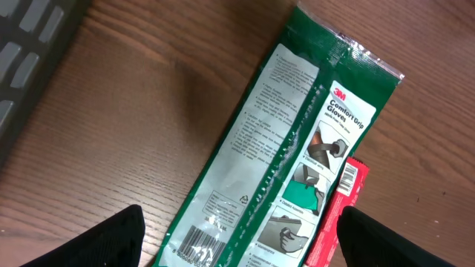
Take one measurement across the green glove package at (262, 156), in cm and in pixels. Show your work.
True span ≈ 12.6 cm
Endpoints: (223, 134), (330, 194)
Span in pixels = √((330 − 223)² + (194 − 134)²) = 123 px
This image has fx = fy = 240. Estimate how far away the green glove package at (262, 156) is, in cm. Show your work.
Distance from the camera = focal length × true span ÷ span in pixels = 240 × 12.6 ÷ 123 = 24.6 cm
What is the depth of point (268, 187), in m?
0.230
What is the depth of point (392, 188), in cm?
27.8
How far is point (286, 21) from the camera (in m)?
0.254
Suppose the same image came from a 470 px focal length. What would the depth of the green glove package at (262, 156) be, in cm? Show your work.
Distance from the camera = focal length × true span ÷ span in pixels = 470 × 12.6 ÷ 123 = 48.1 cm
